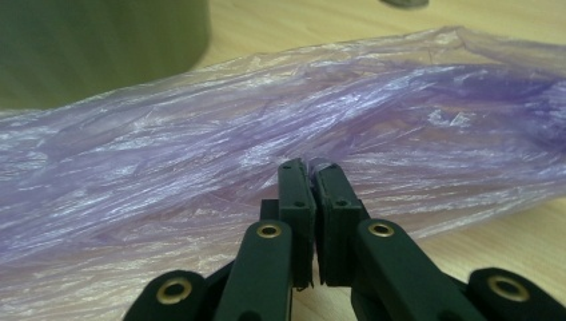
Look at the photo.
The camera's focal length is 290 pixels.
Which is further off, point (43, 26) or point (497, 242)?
Point (43, 26)
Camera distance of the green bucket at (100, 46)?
161mm
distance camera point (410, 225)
124mm
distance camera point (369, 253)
63mm
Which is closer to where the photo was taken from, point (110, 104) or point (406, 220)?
Point (406, 220)
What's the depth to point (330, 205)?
77mm
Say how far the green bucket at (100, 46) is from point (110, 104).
34mm
